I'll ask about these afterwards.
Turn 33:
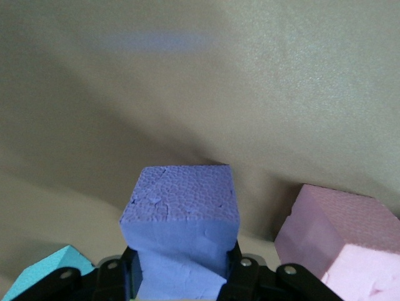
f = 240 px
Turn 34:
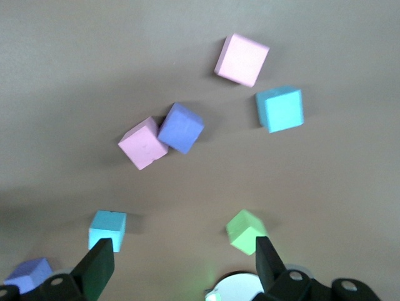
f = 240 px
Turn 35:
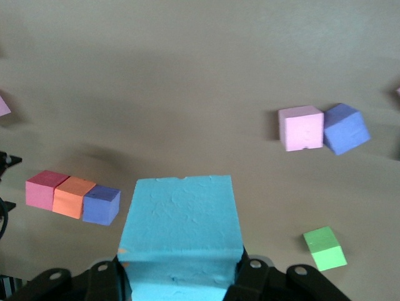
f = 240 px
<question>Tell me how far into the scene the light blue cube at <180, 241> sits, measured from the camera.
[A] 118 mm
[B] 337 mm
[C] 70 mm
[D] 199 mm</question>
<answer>[A]</answer>
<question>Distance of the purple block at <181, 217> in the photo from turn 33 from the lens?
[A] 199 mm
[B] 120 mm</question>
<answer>[B]</answer>
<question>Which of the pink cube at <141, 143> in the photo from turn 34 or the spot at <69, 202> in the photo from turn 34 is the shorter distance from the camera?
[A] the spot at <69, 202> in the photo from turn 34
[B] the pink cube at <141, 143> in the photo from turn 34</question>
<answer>[B]</answer>
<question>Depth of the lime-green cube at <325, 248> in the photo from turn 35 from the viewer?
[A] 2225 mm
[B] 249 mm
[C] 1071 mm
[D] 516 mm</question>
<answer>[D]</answer>
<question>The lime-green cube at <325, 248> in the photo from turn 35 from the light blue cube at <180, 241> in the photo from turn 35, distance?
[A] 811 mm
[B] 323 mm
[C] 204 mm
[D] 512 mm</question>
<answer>[D]</answer>
